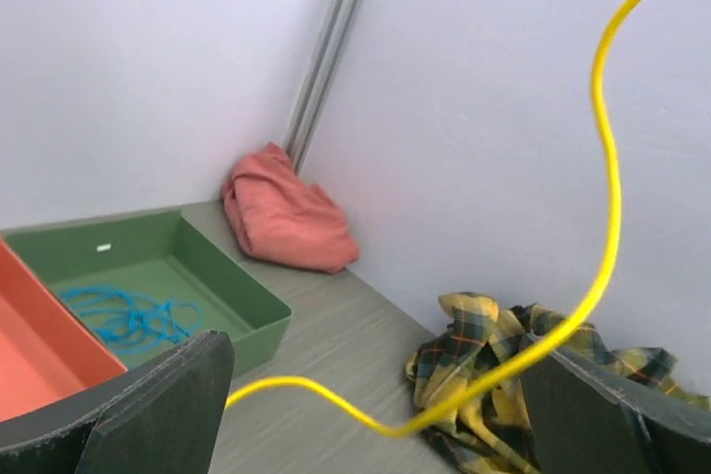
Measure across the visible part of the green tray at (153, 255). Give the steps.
True span ≈ 23.1 cm
Edges: (59, 225), (284, 328)
Apparent span = √((284 - 59)² + (328 - 225)²) = 247 px
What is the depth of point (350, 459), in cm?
47.3
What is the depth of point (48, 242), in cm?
46.5
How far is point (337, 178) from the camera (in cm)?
79.8
